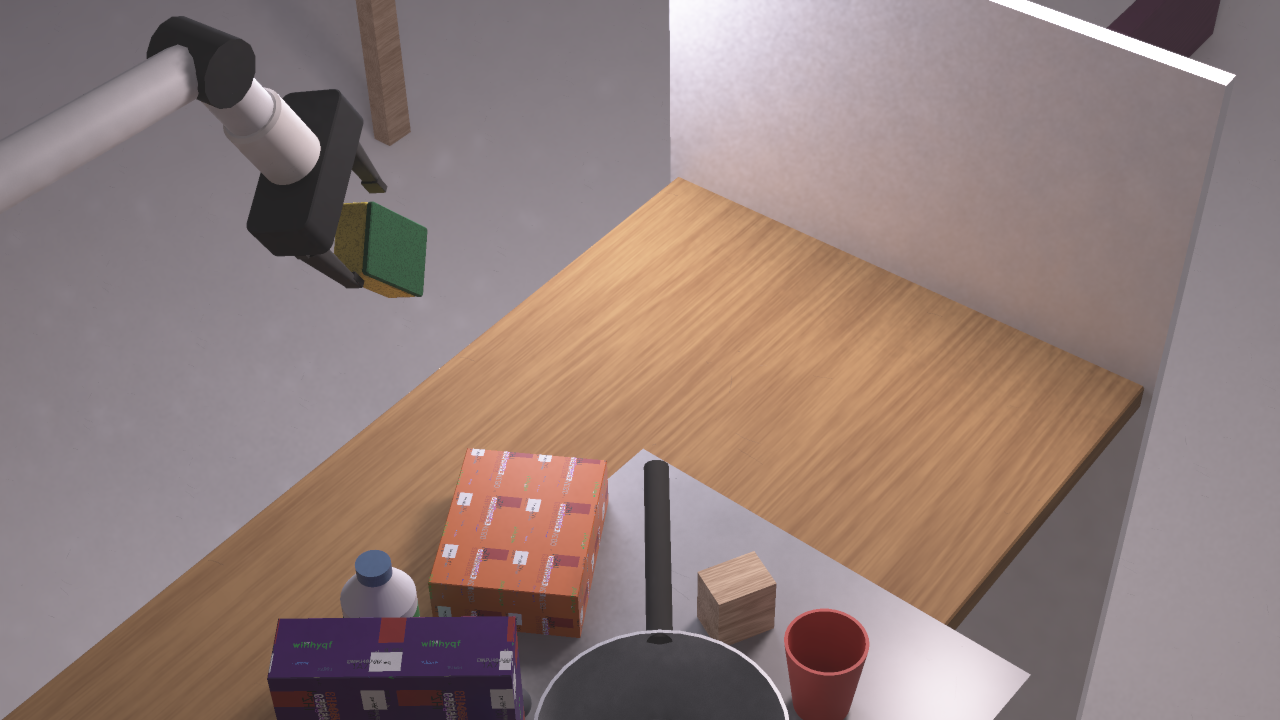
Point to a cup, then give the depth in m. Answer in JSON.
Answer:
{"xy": [824, 652], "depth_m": 1.585}

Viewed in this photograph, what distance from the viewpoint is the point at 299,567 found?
1713 millimetres

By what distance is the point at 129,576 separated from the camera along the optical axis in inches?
111.85

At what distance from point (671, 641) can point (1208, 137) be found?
26.18 inches

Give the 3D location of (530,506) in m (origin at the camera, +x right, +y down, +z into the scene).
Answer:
(-0.100, 0.133, 1.687)

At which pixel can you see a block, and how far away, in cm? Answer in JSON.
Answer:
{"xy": [736, 599], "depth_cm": 159.9}

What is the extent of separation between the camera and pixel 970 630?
2272mm

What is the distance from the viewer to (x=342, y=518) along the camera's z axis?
5.765ft

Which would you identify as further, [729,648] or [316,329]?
[316,329]

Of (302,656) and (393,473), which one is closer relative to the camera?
(302,656)

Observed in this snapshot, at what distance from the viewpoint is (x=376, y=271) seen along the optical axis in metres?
1.59

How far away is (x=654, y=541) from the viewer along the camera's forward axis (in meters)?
1.55

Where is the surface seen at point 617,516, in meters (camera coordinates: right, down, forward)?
(-0.021, 0.148, 1.754)

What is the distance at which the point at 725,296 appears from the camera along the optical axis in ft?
6.52

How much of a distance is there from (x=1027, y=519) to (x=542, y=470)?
458 millimetres

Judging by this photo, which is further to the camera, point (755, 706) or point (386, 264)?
point (386, 264)

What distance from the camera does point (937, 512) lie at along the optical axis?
1752 mm

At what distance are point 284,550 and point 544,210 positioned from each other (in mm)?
1835

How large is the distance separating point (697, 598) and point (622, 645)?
0.15 metres
